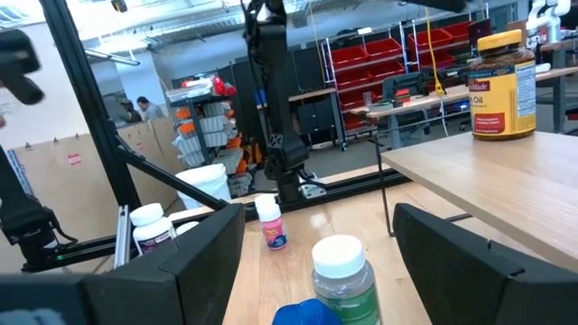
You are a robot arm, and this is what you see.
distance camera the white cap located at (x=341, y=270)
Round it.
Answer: 1 ft
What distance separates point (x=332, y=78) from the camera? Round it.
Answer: 14 ft
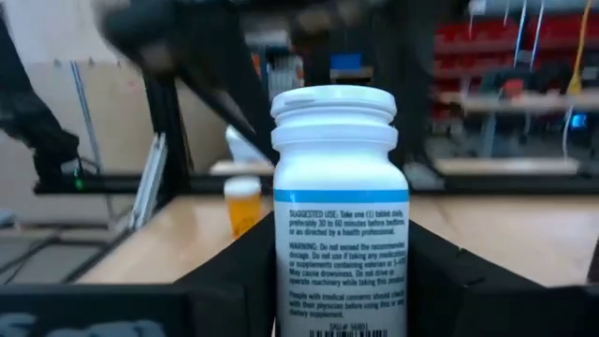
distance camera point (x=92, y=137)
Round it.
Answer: 6 ft
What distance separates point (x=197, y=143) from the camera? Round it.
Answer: 11 ft
